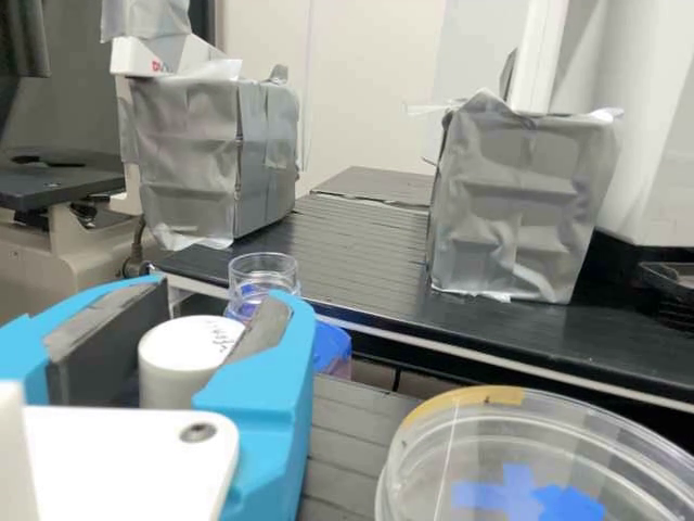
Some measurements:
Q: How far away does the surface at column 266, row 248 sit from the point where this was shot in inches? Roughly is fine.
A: 14in
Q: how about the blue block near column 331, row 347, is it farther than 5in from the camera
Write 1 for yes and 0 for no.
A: 1
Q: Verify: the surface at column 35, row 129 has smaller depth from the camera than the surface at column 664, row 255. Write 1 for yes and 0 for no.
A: 0
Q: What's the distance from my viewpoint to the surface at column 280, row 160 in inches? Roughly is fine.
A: 15in
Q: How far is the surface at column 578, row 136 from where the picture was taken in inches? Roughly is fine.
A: 11in
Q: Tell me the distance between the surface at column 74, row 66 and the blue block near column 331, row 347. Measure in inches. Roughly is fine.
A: 42in
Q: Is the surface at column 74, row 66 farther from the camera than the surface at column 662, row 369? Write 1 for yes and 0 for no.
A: 1
